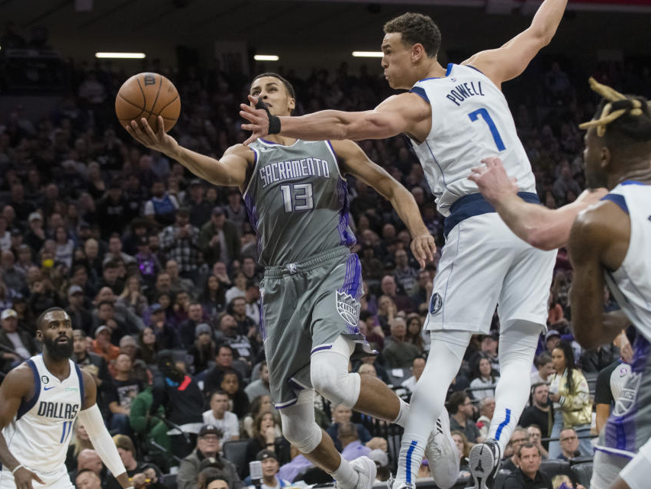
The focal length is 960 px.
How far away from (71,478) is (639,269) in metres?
7.88

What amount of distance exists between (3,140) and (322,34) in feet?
34.9

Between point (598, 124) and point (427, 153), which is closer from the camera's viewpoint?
point (598, 124)

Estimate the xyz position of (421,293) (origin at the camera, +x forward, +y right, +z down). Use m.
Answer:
(16.15, 1.62, 0.82)

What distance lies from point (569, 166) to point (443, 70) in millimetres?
17155

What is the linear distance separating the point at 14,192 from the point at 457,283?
12451 millimetres

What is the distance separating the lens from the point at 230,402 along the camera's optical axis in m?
12.2

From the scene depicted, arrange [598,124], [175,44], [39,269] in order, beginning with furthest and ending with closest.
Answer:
[175,44], [39,269], [598,124]

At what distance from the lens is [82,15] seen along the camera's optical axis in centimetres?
2324

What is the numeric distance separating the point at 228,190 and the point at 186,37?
938cm

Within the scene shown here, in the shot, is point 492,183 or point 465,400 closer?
point 492,183

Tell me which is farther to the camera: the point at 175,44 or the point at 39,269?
the point at 175,44

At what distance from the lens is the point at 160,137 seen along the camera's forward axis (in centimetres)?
555

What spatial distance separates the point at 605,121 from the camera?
3871 mm

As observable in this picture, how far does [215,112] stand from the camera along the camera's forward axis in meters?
22.0

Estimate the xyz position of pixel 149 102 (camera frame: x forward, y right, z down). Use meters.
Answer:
(5.96, -1.09, -0.88)

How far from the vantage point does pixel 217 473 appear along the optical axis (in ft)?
30.6

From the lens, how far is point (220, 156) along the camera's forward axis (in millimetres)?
20312

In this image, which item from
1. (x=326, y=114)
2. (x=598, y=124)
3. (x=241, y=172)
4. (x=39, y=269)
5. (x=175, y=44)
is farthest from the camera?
(x=175, y=44)

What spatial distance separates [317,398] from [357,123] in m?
7.35

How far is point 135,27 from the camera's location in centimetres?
2474

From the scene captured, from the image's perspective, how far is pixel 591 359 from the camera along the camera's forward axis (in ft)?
45.5

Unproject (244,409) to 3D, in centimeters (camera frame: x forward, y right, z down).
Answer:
(1223, -103, 211)
